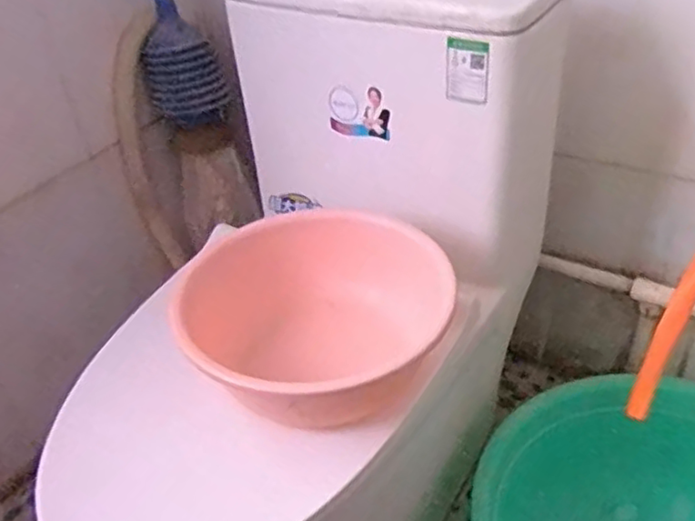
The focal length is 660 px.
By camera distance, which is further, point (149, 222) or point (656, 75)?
point (149, 222)

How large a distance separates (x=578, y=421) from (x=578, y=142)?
0.41m

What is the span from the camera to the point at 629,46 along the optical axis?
2.942 ft

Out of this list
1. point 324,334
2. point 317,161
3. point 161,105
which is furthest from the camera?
point 161,105

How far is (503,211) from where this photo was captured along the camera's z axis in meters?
0.78

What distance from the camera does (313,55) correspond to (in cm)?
78.4

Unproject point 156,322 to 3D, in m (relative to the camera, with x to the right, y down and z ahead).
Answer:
(-0.217, 0.071, 0.759)

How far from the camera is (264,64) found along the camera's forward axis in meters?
0.85

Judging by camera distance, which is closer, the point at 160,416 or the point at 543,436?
the point at 160,416

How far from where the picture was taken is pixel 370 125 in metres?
0.79

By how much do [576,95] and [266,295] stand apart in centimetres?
53.6

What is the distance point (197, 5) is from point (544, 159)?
62.1cm

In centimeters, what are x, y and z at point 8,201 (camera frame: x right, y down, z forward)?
(-52.1, -9.0, 104.5)

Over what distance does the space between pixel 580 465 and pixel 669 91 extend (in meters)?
0.53

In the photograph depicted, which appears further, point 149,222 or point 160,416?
point 149,222

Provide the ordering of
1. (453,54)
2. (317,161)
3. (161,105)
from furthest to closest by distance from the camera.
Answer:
(161,105) → (317,161) → (453,54)

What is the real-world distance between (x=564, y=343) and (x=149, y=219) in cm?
78.0

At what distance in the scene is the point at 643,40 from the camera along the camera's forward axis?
2.915 ft

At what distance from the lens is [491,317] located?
81.1 cm

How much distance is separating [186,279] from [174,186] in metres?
0.53

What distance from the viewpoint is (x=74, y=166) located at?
116.2cm

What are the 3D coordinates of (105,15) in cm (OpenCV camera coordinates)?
(-51.1, -51.6, 144.6)

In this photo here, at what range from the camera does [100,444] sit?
0.67m
